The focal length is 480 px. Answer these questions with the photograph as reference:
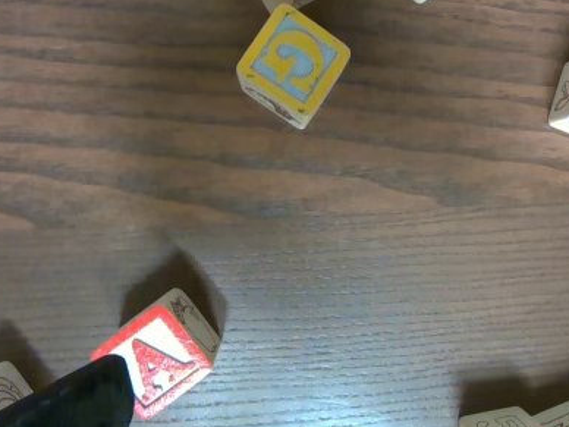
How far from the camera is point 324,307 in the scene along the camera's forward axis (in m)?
0.20

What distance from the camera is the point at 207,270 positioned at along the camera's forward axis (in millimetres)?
200

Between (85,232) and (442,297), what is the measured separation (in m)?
0.15

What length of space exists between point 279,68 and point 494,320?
14.2 centimetres

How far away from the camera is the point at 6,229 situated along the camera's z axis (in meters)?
0.20

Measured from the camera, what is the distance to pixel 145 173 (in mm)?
198

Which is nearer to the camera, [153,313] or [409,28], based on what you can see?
[153,313]

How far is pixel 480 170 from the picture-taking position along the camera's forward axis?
7.88 inches

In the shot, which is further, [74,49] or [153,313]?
[74,49]

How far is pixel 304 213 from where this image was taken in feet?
0.66

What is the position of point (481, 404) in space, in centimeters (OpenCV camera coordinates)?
(8.9, 8.6, 20.3)

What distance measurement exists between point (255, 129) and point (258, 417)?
0.391ft

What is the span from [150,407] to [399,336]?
10.1 centimetres

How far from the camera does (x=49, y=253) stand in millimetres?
199

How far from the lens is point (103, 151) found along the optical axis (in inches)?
7.79

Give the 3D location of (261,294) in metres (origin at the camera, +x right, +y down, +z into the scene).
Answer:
(-0.008, 0.033, 0.200)

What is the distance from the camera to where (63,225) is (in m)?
0.20

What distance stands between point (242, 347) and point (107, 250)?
0.215ft

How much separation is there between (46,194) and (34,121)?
28 millimetres

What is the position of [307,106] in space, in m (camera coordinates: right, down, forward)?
(0.009, -0.038, 0.169)
